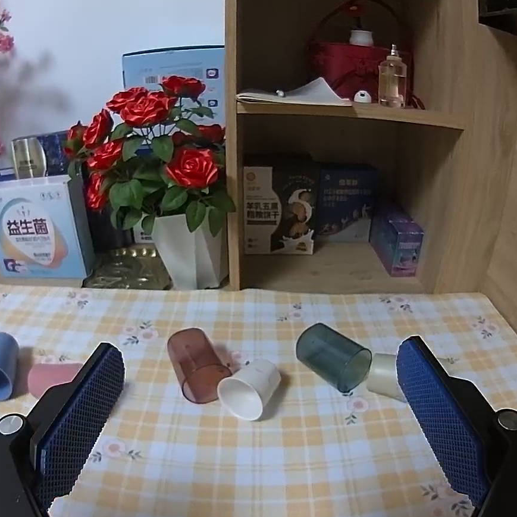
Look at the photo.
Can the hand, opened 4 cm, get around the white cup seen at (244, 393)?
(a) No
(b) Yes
a
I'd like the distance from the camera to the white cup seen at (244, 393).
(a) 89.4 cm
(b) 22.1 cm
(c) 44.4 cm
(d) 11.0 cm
c
